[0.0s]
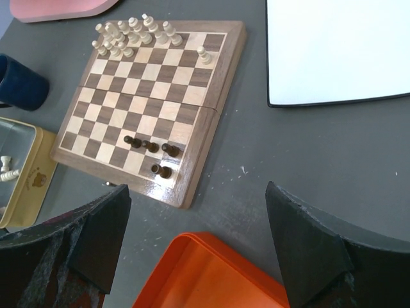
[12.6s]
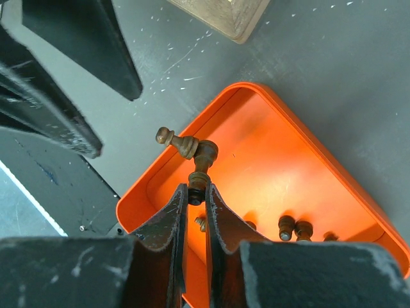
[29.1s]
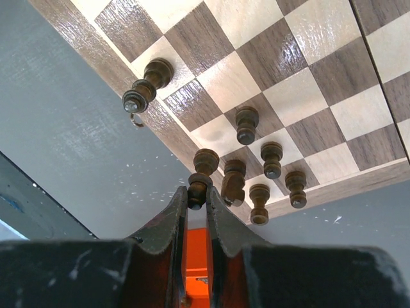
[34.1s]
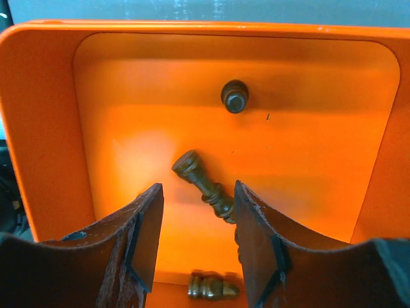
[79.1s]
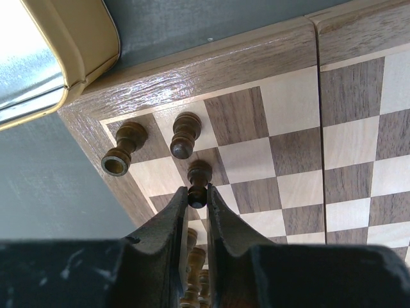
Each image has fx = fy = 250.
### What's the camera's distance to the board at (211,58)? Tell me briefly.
I'd say 0.120 m.

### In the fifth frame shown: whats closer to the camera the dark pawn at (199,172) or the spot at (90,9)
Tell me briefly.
Going with the spot at (90,9).

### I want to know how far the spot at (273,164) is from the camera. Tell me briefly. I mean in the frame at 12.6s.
That's 0.238 m.

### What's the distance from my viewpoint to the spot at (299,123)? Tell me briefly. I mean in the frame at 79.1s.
0.135 m.

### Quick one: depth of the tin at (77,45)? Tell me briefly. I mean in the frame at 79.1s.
Looks like 0.102 m.

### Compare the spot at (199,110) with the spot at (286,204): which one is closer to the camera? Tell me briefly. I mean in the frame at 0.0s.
That's the spot at (286,204).

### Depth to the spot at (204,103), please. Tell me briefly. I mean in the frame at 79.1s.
It's roughly 0.133 m from the lens.

